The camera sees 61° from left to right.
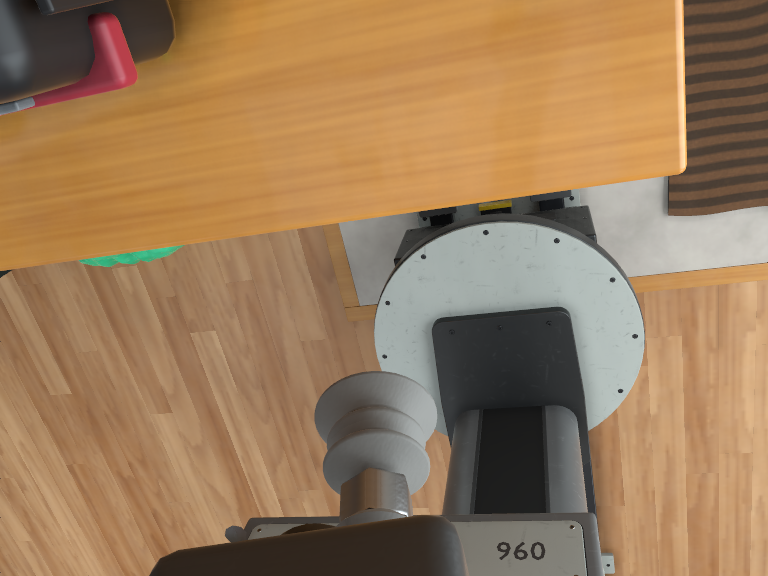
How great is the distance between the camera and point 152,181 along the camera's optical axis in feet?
1.585

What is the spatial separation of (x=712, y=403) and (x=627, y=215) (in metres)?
0.451

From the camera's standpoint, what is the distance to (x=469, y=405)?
1.113 meters

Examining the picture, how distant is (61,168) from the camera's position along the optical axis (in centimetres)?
49.3

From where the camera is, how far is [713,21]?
1.016 metres

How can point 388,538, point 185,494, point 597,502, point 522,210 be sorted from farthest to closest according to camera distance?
point 185,494 → point 597,502 → point 522,210 → point 388,538

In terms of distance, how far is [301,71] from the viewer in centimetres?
42.6

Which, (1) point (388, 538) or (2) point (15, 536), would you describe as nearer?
(1) point (388, 538)

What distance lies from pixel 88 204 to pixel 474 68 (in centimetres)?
30.8

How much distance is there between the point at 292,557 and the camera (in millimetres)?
62

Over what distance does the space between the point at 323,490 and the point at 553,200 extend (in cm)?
93.6

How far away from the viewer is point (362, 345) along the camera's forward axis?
141.9 cm

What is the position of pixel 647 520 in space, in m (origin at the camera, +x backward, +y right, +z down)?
(-1.488, 0.601, 0.530)

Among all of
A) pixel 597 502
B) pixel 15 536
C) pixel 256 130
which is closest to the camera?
pixel 256 130

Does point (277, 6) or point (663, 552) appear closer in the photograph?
point (277, 6)

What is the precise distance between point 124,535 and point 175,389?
0.594m

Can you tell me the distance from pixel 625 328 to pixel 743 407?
0.495 m

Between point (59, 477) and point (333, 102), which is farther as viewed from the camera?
point (59, 477)

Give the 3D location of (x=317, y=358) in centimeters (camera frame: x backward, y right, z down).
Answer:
(-145.7, -14.8, 15.7)

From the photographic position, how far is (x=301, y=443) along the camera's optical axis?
1.581 m

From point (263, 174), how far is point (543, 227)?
0.594 metres

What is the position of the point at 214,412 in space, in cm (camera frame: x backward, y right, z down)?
(-158.8, -41.2, 30.3)

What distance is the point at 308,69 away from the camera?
0.424m
